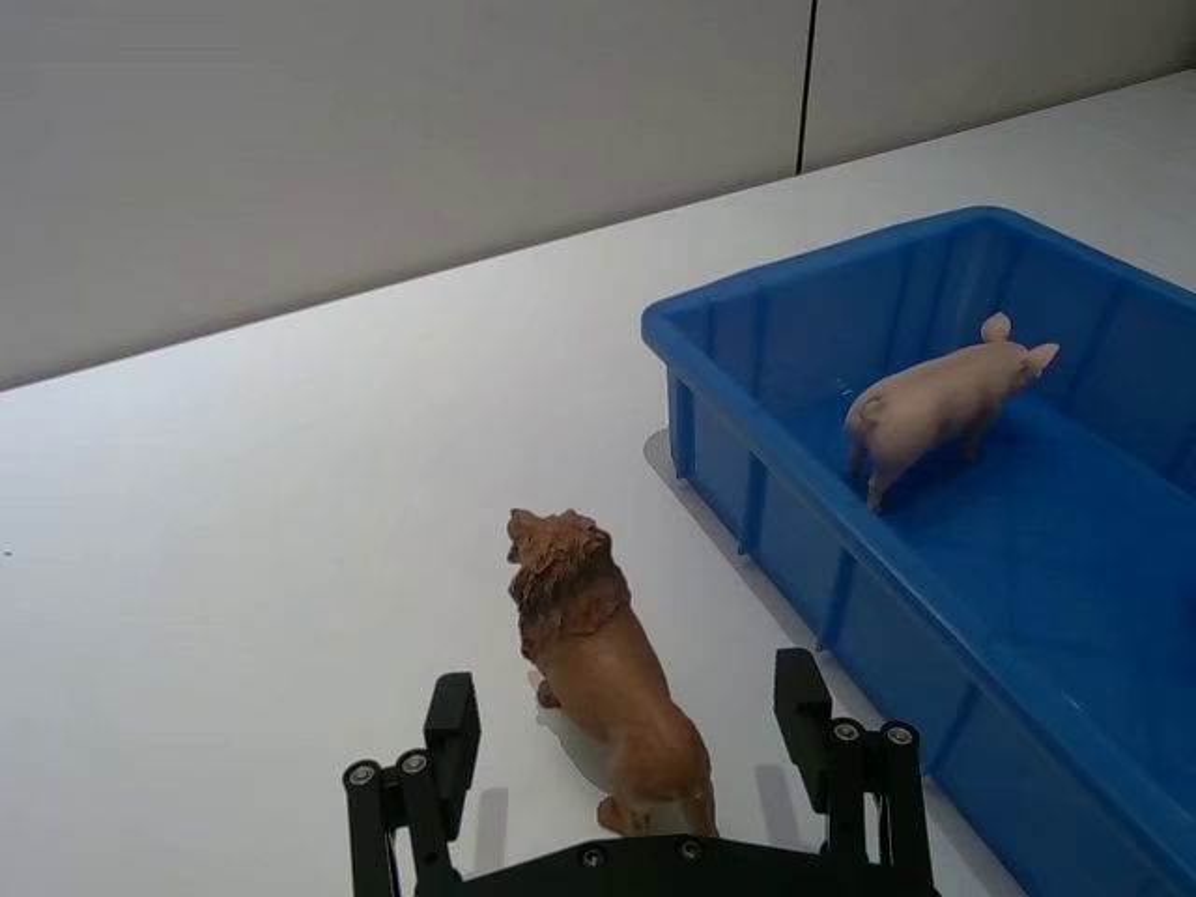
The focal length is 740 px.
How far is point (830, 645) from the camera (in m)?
0.230
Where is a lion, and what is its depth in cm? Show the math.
Position in the image: (583, 636)
Edges: (525, 511), (658, 804)
Apparent span = √((658 − 525)² + (804 − 511)²) = 322 px
True span ≈ 7.7 cm
Depth = focal length × true span ÷ apparent span = 740 × 7.7 ÷ 322 = 17.7 cm
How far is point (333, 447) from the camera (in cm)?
32.8
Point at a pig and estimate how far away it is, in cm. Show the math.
Position in the image: (948, 397)
Edges: (849, 464), (1057, 345)
Apparent span = √((1057 − 849)² + (464 − 345)²) = 240 px
True span ≈ 8.5 cm
Depth = focal length × true span ÷ apparent span = 740 × 8.5 ÷ 240 = 26.2 cm
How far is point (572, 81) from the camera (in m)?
0.435
